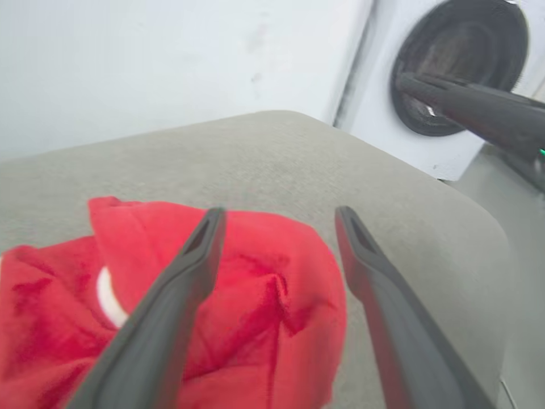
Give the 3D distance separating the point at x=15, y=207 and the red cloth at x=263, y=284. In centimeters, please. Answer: approx. 22.8 centimeters
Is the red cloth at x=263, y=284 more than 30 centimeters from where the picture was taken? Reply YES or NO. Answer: NO
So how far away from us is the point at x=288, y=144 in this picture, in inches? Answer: approx. 17.0 inches
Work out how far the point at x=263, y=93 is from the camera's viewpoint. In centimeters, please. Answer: approx. 76.4 centimeters
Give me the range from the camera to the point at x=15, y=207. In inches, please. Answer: approx. 9.1 inches
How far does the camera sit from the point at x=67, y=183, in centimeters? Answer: approx. 26.7 centimeters
